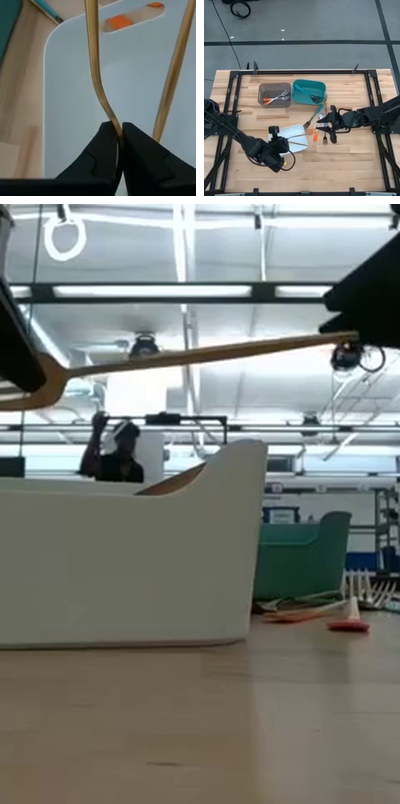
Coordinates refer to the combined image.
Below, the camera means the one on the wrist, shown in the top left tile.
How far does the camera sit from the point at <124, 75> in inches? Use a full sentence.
The estimated depth of the point at <124, 75> from the camera is 9.8 in.
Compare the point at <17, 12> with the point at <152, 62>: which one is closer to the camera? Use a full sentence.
From the camera's viewpoint, the closer of the point at <17, 12> and the point at <152, 62> is the point at <152, 62>.
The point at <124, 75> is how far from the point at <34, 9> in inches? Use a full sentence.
The real-world distance between the point at <34, 9> and the point at <124, 75> is approximately 7.2 in.
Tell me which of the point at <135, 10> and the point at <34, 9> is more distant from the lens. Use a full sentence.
Of the point at <135, 10> and the point at <34, 9>, the one sitting further away is the point at <34, 9>.
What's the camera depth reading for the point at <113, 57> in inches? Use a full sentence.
In camera coordinates, the point at <113, 57> has a depth of 10.1 in.
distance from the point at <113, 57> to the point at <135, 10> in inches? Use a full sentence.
Measured in 3D, the distance from the point at <113, 57> to the point at <135, 10> is 2.4 in.
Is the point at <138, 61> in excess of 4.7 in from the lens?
yes
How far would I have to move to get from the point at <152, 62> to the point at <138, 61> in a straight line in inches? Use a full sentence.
Measured in 3D, the distance from the point at <152, 62> to the point at <138, 61> is 0.6 in.
